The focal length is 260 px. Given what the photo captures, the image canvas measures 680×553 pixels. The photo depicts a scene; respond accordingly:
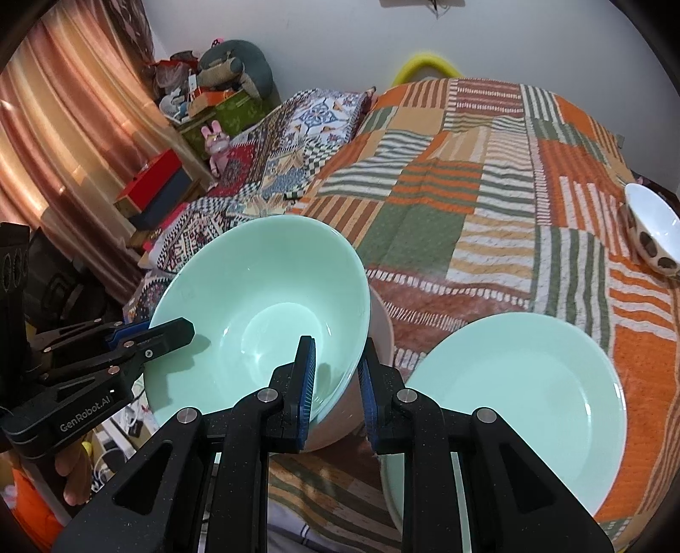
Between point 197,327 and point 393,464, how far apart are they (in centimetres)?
15.9

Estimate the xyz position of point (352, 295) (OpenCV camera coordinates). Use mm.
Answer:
(10, 6, 129)

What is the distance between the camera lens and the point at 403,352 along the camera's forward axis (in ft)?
0.69

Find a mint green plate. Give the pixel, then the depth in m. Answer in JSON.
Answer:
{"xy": [522, 403], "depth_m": 0.136}

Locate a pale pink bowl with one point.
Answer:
[380,327]

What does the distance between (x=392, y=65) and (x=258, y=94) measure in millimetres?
763

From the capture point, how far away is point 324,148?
575 millimetres

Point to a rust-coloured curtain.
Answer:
[63, 127]

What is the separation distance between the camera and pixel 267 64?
3.597ft

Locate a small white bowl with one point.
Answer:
[655,229]

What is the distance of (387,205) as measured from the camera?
32.3 centimetres

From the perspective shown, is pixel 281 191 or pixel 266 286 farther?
pixel 281 191

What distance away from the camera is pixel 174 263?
0.61 meters

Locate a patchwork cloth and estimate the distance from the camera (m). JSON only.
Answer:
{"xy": [446, 179], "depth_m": 0.311}

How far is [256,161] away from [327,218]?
1.750 feet

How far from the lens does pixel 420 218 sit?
0.944ft

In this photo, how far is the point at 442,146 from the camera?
0.37 m

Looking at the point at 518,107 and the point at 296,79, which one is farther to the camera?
the point at 296,79

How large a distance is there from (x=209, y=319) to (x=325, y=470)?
141 mm

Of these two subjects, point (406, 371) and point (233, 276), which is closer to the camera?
point (233, 276)

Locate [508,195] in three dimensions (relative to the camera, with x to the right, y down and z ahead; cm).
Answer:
(21.7, -10.9, 25.9)

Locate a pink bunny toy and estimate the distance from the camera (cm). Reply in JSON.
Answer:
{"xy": [214, 136], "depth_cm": 75.8}

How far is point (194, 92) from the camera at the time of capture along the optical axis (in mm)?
1069
